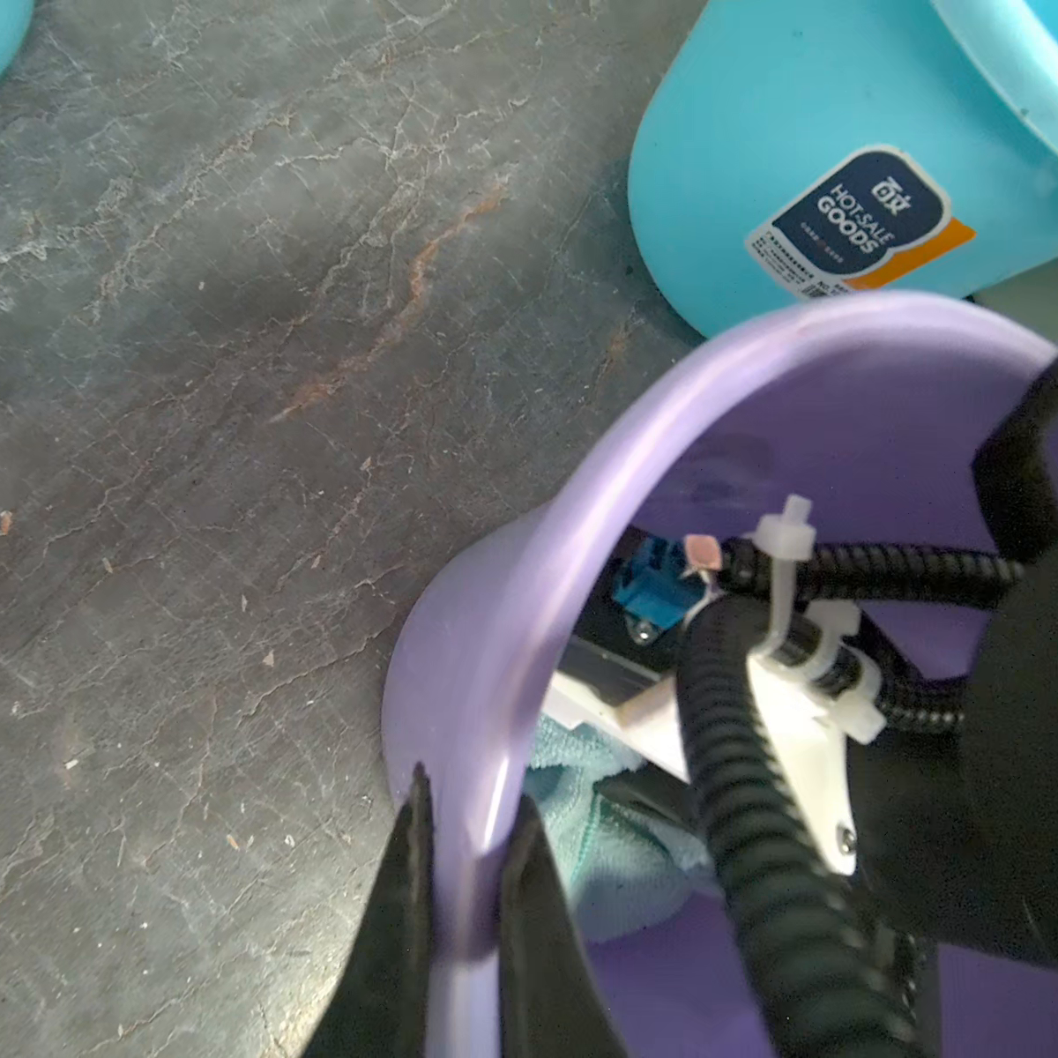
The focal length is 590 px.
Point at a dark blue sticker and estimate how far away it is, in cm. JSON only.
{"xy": [872, 211], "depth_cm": 22.1}
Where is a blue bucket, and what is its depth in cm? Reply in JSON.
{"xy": [866, 145], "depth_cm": 20.5}
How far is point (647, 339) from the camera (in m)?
0.33
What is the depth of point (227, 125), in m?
0.28
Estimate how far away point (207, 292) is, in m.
0.27
